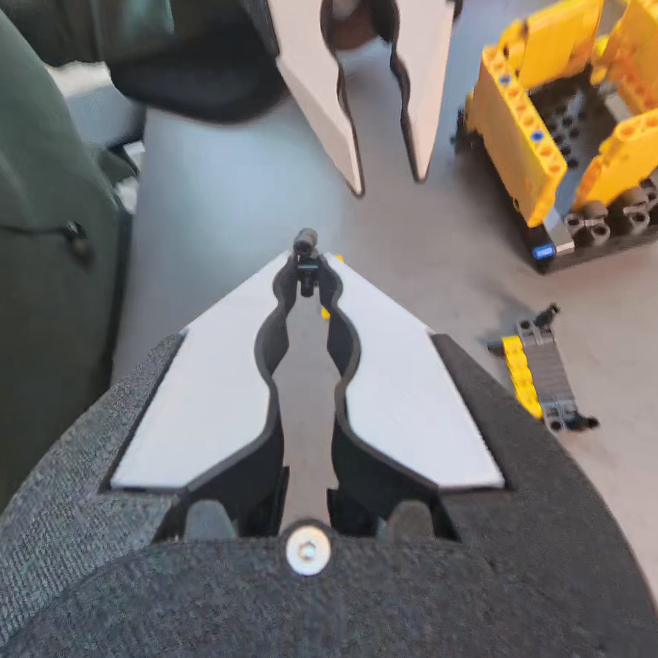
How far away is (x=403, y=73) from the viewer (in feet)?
0.50

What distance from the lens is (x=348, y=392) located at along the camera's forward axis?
8.1 cm

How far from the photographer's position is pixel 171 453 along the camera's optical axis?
6.9 centimetres

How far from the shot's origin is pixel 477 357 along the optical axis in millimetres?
215

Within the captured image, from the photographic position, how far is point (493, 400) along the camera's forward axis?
0.08 meters

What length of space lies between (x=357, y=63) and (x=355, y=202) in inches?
4.51

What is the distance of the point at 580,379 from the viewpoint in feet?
0.66

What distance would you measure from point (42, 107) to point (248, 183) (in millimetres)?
130

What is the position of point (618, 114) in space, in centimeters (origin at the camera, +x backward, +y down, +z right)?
(-22.4, -12.4, 16.6)

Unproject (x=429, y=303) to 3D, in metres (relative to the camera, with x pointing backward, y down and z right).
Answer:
(-0.227, -0.015, 0.057)

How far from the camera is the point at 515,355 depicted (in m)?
0.20

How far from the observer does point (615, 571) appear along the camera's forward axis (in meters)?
0.06

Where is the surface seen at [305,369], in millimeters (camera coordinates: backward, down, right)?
(-237, 23, -14)

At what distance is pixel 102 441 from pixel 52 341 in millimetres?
186

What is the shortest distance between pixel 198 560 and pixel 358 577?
0.067 feet

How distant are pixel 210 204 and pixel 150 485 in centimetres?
25.3

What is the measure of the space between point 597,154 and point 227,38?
27.0 cm

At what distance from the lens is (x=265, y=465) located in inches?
2.89
